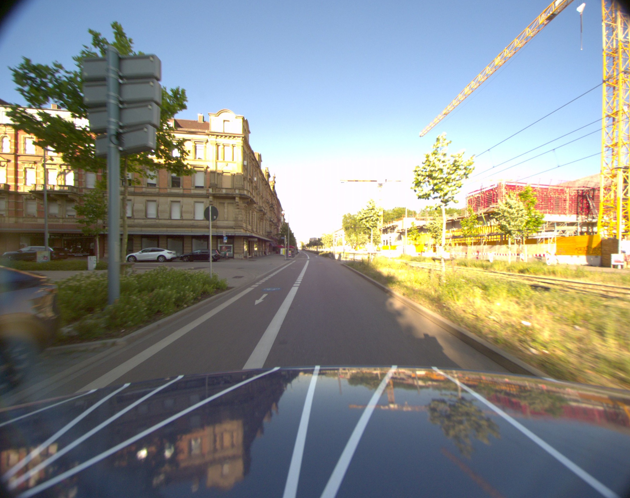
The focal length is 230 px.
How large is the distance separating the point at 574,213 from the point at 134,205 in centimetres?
6726

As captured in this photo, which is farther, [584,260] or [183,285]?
[584,260]

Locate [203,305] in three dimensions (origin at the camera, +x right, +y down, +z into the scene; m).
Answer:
(-3.23, 1.64, 6.59)

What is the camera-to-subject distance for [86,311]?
522 cm

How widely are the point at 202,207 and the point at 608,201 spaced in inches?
2331

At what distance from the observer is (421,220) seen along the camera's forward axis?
231 feet

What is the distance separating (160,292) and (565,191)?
57532 millimetres

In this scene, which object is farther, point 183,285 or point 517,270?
point 517,270

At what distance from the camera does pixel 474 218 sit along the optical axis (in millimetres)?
33916

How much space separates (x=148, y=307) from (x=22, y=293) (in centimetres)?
228

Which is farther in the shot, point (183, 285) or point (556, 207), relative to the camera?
point (556, 207)

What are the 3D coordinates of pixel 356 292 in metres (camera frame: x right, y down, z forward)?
(1.53, 1.60, 8.39)

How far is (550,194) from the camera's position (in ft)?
123

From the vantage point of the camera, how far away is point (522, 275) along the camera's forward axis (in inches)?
550

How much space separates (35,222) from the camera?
1075 inches

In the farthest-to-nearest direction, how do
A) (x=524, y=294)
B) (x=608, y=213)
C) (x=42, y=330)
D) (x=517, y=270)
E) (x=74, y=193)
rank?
(x=608, y=213) > (x=74, y=193) > (x=517, y=270) > (x=524, y=294) > (x=42, y=330)

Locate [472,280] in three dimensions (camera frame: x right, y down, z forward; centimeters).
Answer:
(536, 109, 769)

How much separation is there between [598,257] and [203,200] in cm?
4269

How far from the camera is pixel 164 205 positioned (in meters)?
29.0

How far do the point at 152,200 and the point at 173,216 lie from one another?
3.06m

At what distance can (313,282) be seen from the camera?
10.9m

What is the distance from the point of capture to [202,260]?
25.5 metres

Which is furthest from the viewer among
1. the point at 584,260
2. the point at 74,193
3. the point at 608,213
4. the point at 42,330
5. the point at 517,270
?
the point at 608,213
